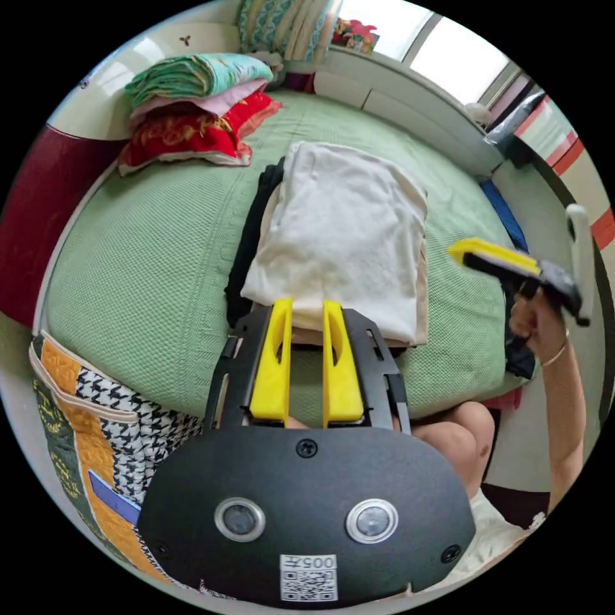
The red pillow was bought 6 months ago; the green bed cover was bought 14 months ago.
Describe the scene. A fisheye view shows a bed with a green cover, with a stack of folded clothes in the middle and folded bedding in a far corner. A black gripper with yellow fingers points at the clothes. On the right, a person's hand holds another device with a yellow part.
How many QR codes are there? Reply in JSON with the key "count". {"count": 1}
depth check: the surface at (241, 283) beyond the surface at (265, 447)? yes
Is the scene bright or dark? Bright, with daylight
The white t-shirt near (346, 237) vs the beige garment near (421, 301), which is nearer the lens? the white t-shirt
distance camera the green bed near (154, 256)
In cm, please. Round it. 25 centimeters
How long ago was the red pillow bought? 6 months ago
